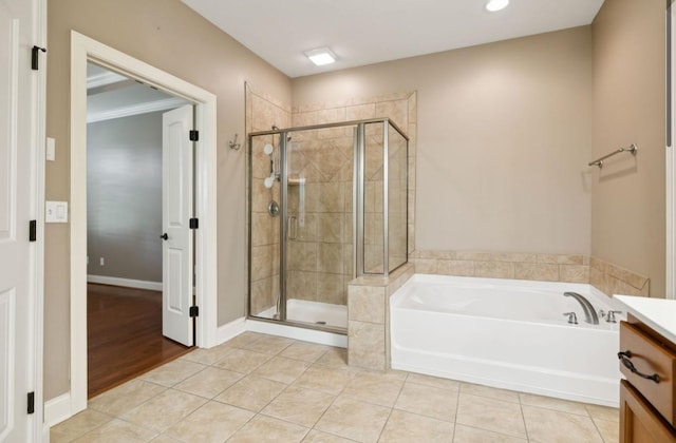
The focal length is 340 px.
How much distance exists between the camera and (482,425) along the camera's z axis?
1.79 meters

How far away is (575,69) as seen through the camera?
290cm

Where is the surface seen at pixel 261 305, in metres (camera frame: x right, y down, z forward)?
(-0.74, 0.81, 3.26)

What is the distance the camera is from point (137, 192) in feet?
16.6

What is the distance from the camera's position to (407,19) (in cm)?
276

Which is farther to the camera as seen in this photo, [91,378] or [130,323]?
[130,323]

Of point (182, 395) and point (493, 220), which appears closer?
point (182, 395)

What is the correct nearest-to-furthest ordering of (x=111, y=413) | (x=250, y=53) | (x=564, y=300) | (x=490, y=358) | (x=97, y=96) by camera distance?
(x=111, y=413)
(x=490, y=358)
(x=564, y=300)
(x=250, y=53)
(x=97, y=96)

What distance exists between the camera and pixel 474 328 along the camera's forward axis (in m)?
2.27

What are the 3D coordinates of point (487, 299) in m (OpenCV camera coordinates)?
(1.33, 0.69, 3.01)

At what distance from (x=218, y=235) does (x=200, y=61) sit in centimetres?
140

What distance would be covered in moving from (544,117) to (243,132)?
8.90 ft

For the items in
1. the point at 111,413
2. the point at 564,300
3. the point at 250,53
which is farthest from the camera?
the point at 250,53

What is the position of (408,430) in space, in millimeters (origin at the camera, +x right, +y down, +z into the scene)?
(363, 1084, 1745)

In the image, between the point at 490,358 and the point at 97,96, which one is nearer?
the point at 490,358

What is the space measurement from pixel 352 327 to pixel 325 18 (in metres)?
2.46

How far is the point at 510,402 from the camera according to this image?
2.01 m

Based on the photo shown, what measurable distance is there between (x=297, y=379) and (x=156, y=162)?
4.01m

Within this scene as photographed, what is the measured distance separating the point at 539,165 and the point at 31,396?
12.2 ft

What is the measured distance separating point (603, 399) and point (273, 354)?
7.17ft

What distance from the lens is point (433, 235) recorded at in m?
3.36

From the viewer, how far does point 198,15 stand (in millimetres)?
2656

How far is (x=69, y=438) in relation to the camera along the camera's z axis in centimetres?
167
